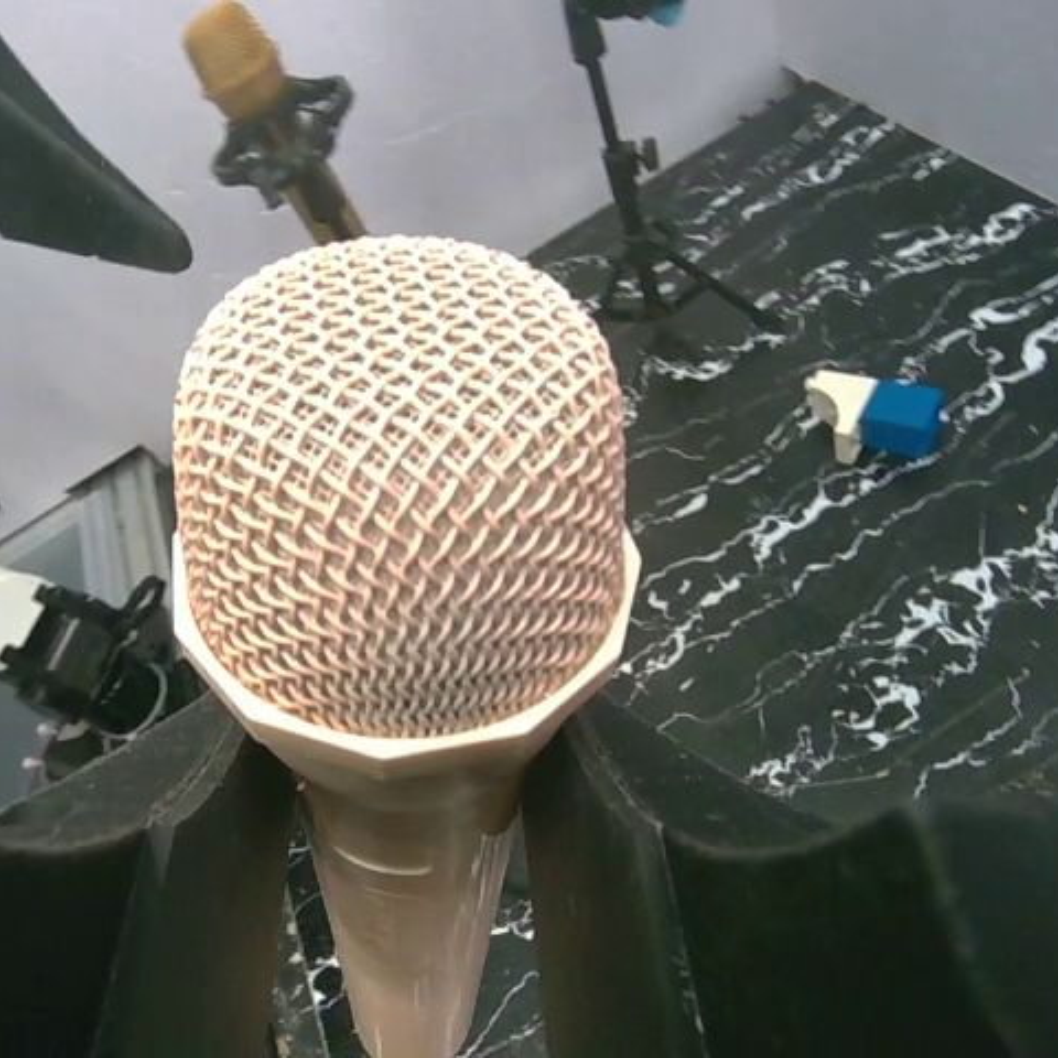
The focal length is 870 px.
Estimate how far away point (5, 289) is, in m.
0.74
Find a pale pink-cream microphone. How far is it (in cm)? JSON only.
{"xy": [406, 560], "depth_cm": 6.8}
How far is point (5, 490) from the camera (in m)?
0.88
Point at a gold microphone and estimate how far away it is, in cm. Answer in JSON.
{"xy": [234, 56], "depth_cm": 46.3}
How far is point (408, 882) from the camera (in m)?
0.11
